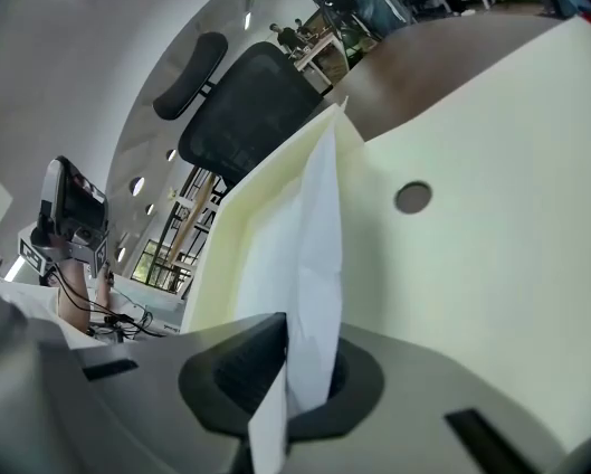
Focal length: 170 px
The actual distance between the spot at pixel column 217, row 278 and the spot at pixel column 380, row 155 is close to 24.6 cm.
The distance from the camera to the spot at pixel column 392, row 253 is 11.0 cm.
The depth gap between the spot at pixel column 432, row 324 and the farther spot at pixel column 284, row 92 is 39.6 cm.
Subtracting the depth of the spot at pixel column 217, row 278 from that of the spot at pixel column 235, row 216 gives 3.6 cm.
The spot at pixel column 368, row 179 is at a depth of 14.4 cm.
